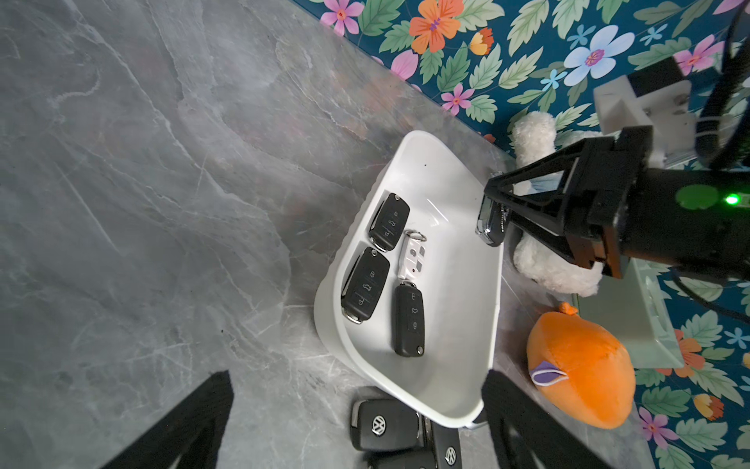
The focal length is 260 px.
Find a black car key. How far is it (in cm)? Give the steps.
Location: (407, 298)
Edge pixels: (392, 319), (424, 319)
Apparent size = 424 - 392 = 32 px
Physical size: about 3.3 cm
Depth = focal length * physical size / apparent size = 260 * 3.3 / 32 = 26.8 cm
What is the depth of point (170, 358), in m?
0.17
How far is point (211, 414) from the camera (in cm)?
8.1
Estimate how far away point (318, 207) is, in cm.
26.1
